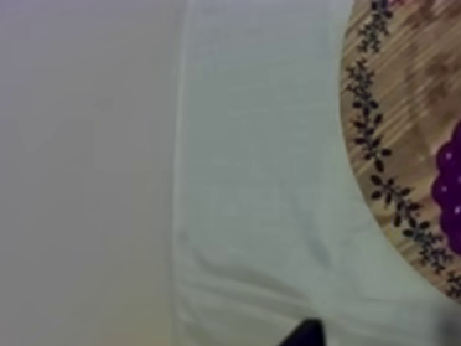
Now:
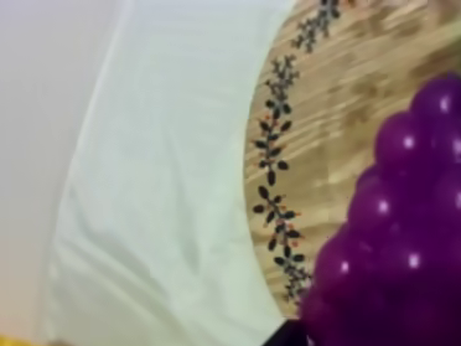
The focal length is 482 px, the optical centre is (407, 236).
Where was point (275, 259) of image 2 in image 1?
[404, 232]
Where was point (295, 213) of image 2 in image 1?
[410, 189]
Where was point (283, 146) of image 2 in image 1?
[381, 137]
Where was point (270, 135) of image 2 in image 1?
[366, 131]
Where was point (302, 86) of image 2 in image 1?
[381, 81]
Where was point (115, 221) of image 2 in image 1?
[237, 249]
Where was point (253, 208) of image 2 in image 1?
[371, 196]
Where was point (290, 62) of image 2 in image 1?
[363, 65]
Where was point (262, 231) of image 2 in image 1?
[384, 212]
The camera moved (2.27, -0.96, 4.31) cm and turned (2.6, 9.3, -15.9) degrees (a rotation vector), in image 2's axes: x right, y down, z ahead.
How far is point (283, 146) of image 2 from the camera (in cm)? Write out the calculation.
Match in image 1: (381, 137)
Lens distortion: too large to triangulate
Estimated depth ≈ 28.4 cm
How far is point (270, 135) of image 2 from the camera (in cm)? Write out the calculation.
Match in image 1: (366, 131)
Lens distortion: too large to triangulate
Estimated depth ≈ 28.6 cm
